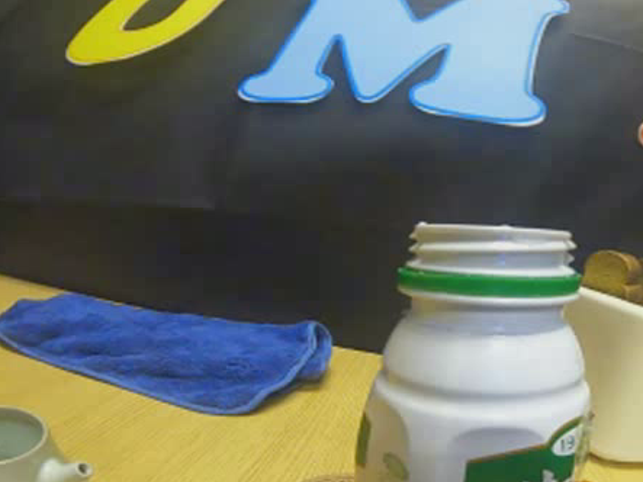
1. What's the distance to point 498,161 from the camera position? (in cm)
53.8cm
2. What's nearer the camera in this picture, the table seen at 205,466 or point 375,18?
The table seen at 205,466
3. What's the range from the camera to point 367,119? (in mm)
574mm
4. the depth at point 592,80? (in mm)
510mm
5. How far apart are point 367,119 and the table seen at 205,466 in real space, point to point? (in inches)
18.5in
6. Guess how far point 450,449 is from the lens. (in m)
0.087m
